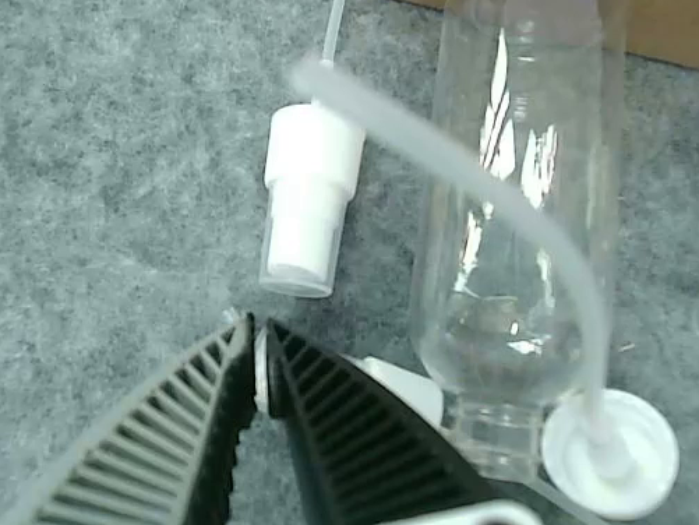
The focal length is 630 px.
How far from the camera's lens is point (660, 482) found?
14.5 cm

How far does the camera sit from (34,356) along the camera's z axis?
5.88 inches

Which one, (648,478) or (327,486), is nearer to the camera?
(327,486)

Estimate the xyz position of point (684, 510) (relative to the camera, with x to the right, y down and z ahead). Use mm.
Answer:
(82, 61, 158)

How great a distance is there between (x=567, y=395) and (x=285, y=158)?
0.286 ft

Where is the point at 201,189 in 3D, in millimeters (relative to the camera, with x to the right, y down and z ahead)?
(-40, -20, 167)

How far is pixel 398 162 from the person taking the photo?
0.579ft

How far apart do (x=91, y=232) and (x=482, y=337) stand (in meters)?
0.101

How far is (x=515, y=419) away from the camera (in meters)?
0.142

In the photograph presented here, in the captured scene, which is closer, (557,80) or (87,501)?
(87,501)

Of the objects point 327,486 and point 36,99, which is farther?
point 36,99

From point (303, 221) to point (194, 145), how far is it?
44mm

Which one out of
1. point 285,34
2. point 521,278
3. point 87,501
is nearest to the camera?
point 87,501

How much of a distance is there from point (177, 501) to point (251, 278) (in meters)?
0.083

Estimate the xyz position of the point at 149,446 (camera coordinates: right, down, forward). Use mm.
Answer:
(-30, 28, 93)

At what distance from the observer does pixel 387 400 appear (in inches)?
4.17

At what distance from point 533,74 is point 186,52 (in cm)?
9.5

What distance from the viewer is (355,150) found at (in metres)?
0.159

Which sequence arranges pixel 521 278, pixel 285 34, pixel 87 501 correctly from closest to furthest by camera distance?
pixel 87 501 → pixel 521 278 → pixel 285 34

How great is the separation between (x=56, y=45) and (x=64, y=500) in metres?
0.137

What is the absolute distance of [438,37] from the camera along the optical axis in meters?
0.191

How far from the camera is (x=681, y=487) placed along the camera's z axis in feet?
0.524

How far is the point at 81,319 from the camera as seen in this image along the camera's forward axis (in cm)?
15.3
